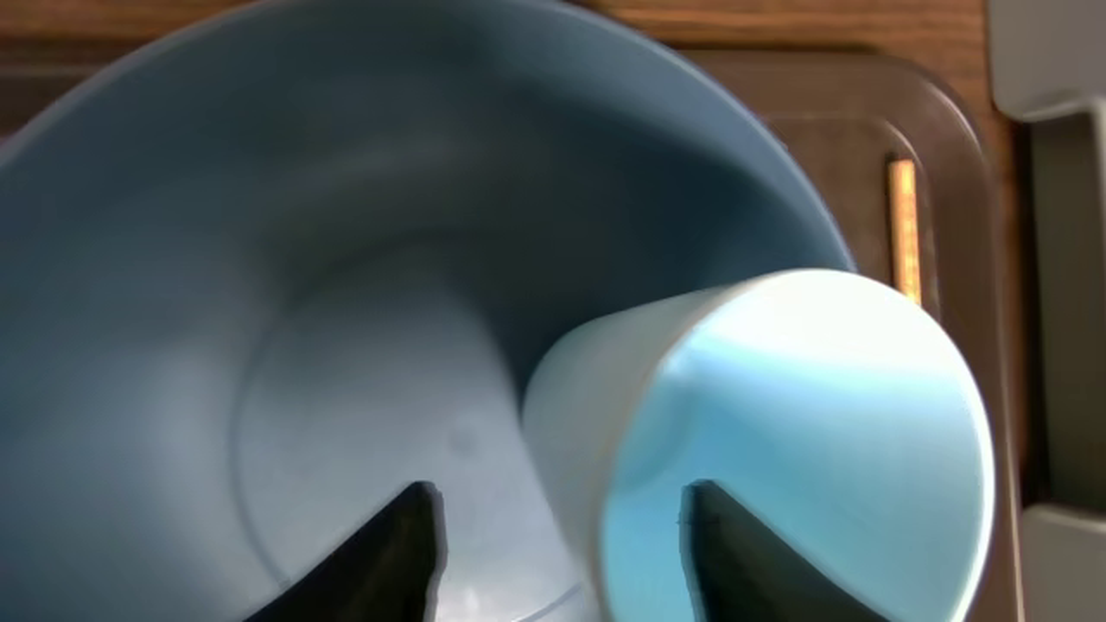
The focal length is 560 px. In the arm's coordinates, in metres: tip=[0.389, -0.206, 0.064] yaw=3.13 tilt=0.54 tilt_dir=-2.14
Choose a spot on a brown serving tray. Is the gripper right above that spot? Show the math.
Brown serving tray: pixel (854, 109)
Going straight down, the gripper lands at: (482, 430)
Offset right in the picture: about 0.126 m
Offset up in the picture: about 0.103 m
Picture right, in the arm's axes = (cos(yaw), sin(yaw)) = (cos(3.13), sin(3.13)) = (-1.000, 0.012)
Picture up, in the arm's axes = (-sin(yaw), cos(yaw)) = (-0.012, -1.000)
Move = offset right * picture right + offset up * picture up = 0.126 * (-1.000, 0.012) + 0.103 * (-0.012, -1.000) = (-0.127, -0.101) m
Goal = tip + move = (0.389, -0.206) + (-0.127, -0.101) = (0.262, -0.307) m
Length of the move = sqrt((-0.127)^2 + (-0.101)^2) = 0.162 m
Lined up (within 0.02 m)? 0.162 >= 0.02, so no
